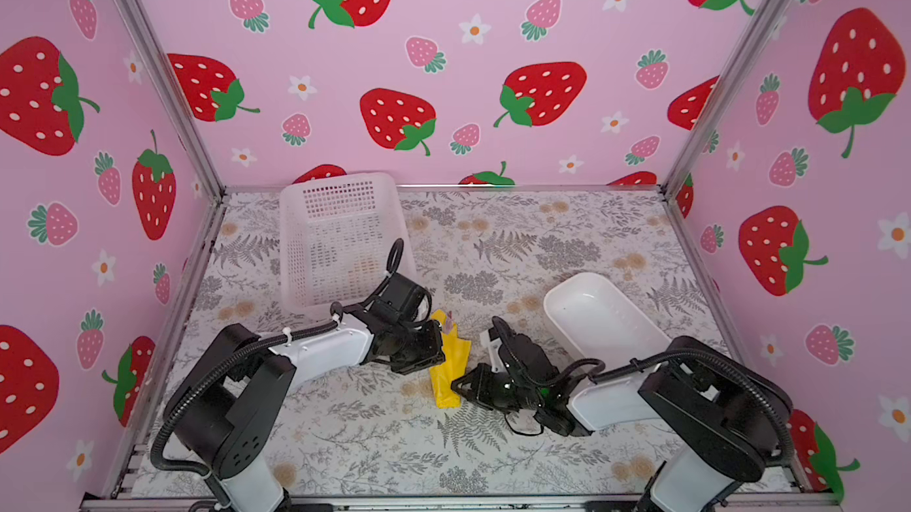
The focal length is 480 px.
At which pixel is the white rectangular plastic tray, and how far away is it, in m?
(582, 312), 1.007 m
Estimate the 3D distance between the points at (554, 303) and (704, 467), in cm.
46.2
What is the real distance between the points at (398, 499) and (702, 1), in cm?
106.9
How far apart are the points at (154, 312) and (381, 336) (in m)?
0.614
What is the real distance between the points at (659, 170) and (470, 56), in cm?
60.8
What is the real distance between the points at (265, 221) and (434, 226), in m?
0.417
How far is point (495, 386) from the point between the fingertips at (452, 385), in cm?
11.9
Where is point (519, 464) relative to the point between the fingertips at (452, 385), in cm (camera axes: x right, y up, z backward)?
11.0, -10.8, 8.3
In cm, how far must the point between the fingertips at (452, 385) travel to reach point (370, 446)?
18.4
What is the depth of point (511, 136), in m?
1.164
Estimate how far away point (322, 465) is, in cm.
82.3
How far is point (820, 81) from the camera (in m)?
0.810
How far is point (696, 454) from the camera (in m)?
0.501
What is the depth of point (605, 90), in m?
1.070
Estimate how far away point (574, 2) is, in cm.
92.2
